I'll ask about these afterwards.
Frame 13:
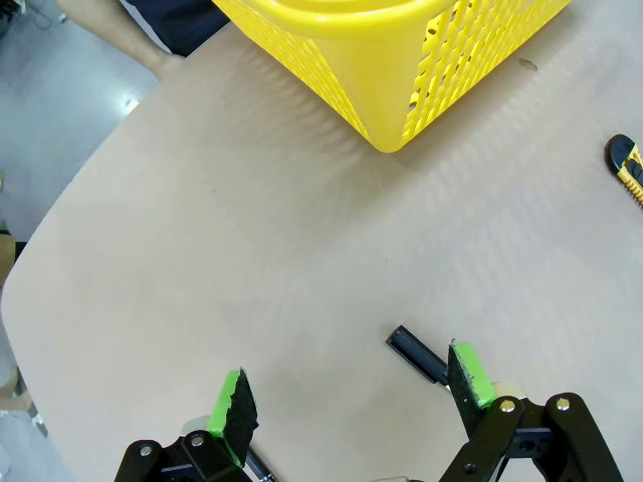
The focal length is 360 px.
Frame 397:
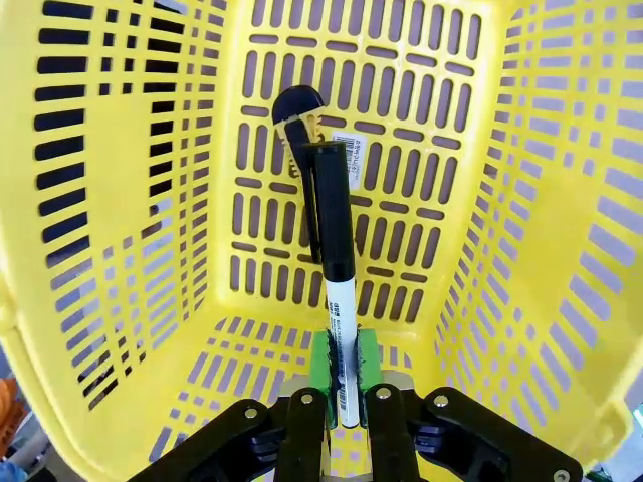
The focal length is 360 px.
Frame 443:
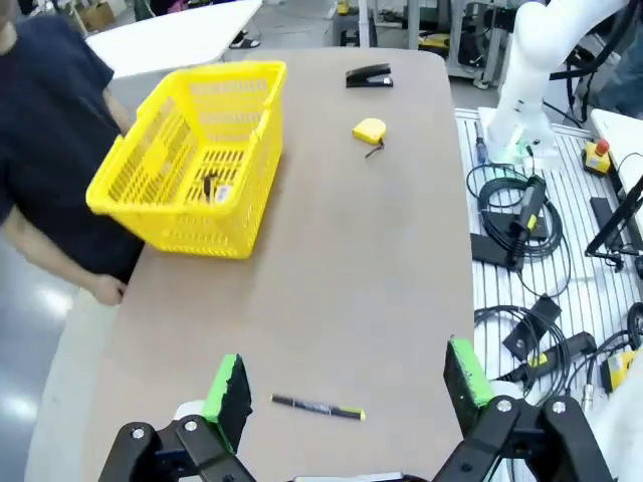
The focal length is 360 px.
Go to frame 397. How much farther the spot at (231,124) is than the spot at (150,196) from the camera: 5.9 centimeters.
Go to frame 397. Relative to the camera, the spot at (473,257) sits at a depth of 23.6 centimeters.
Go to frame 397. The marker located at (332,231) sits 12.1 centimeters from the camera.
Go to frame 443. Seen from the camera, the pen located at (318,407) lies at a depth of 46.8 centimeters.
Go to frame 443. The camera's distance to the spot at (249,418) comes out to 47.2 centimeters.
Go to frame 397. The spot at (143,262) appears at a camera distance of 20.0 centimeters.
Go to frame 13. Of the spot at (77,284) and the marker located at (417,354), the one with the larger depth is the spot at (77,284).
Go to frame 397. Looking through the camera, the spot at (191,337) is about 26.5 centimeters away.
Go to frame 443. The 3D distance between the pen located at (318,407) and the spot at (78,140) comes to 66.4 centimeters.
